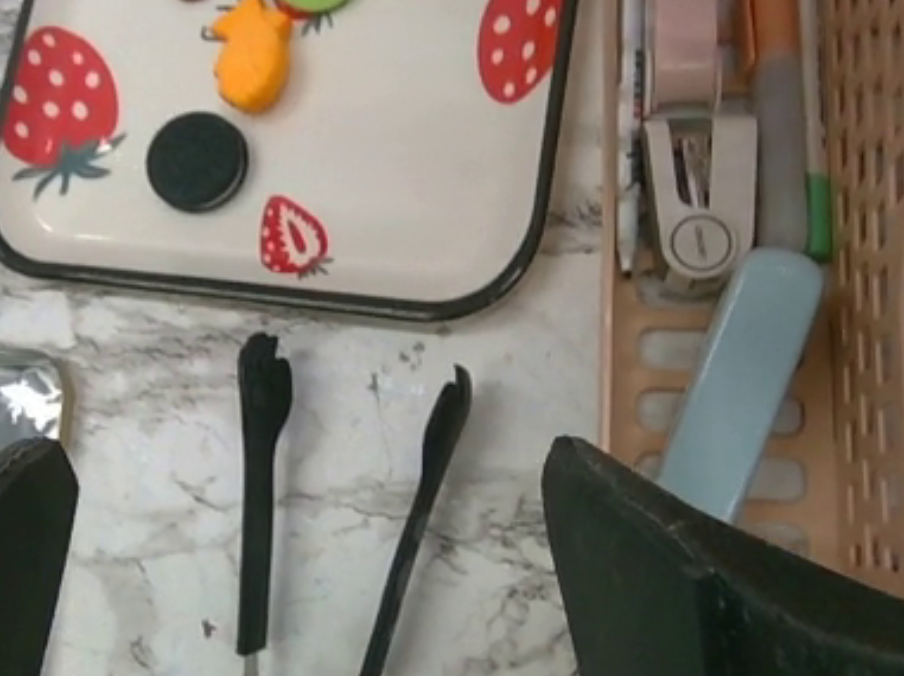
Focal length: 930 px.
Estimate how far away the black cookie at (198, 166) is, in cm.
42.8
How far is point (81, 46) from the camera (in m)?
0.458
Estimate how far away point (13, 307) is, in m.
0.443
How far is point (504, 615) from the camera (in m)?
0.353
